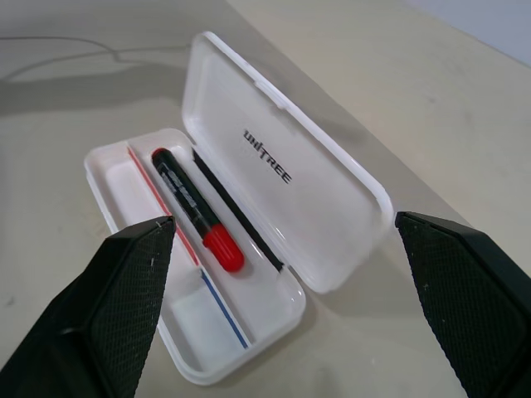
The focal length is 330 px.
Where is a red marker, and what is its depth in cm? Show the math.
Pixel: (218, 240)
Endpoints: (188, 217), (206, 203)
Size in the image = sqrt((206 - 188)**2 + (217 - 203)**2) = 23 px
Actual size ~ 1.7 cm
Distance = focal length * actual size / size in the image = 330 * 1.7 / 23 = 24.4 cm
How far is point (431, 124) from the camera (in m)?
0.393
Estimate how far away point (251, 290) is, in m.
0.217
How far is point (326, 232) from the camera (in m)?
0.199
